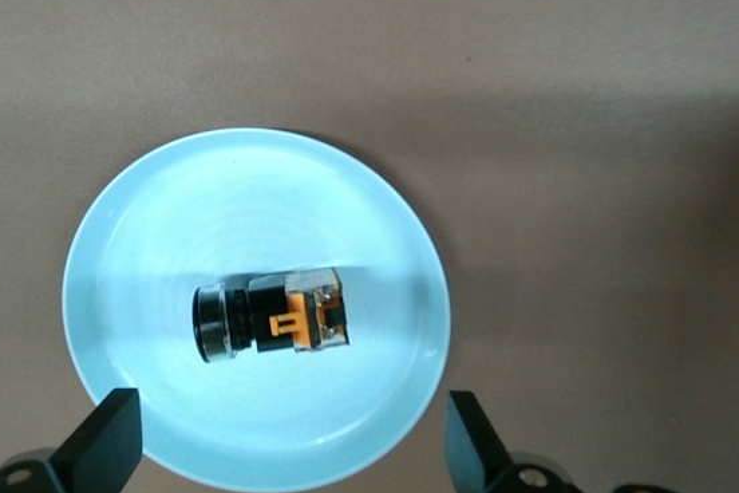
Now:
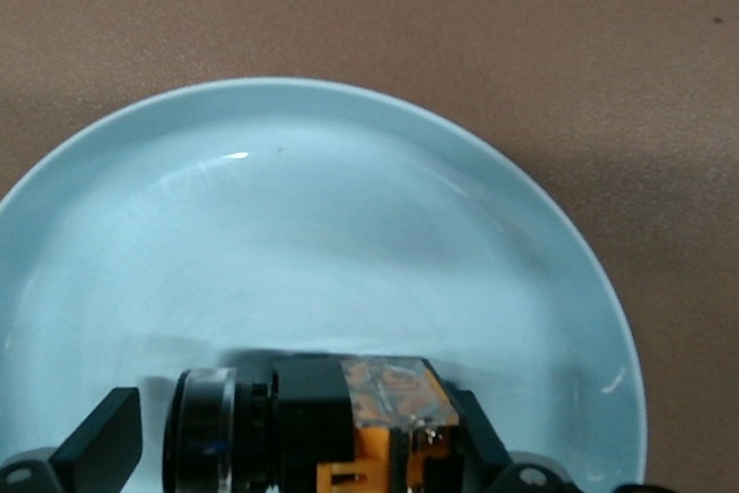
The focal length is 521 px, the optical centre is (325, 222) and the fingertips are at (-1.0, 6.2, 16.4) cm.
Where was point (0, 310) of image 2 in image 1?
[91, 271]
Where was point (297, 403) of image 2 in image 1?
[258, 291]
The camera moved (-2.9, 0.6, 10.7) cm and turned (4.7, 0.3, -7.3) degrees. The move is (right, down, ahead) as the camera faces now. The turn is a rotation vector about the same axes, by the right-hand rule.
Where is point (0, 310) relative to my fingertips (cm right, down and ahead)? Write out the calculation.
Match in image 1: (91, 271)
Lens distortion: small
With the camera's turn undone = (91, 271) rotated by (-4.7, -0.3, 7.3) degrees = (79, 284)
Parallax in x = 79 - 0 = 79 px
Pixels from centre = 79 - 325 = -246 px
Depth = (focal length * move right - pixels from centre * move ahead) / parallax = (521 * (-2.9) - (-246) * 10.7) / 79 = (-1510.9 - (-2632.2)) / 79 = 1121.3 / 79 = 14.2 cm
Right of the camera = (x - centre x) * depth / focal length = (0 - 325) * 14.2 / 521 = -8.9 cm
Down from the camera = (y - centre y) * depth / focal length = (310 - 222) * 14.2 / 521 = 2.4 cm
Offset = (right, down, depth) - fingertips = (-8.9, 2.4, 14.2) - (-1.0, 6.2, 16.4) = (-7.9, -3.8, -2.2) cm
Between the fingers? no
